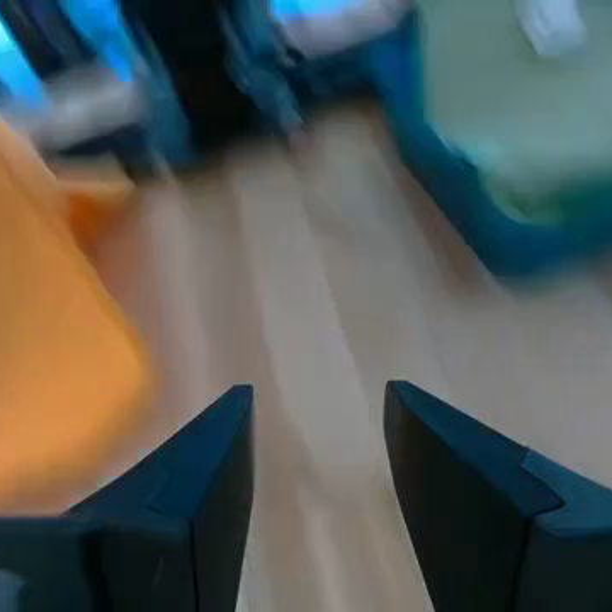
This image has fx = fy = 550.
> The small white tag near (560, 31) left of the gripper? (Y/N)
N
> How far back from the lens is the small white tag near (560, 31)?
roughly 0.373 m
> In this camera frame, is the small white tag near (560, 31) above or below where the gripper is pointing, i.e. should it move up or down?
up
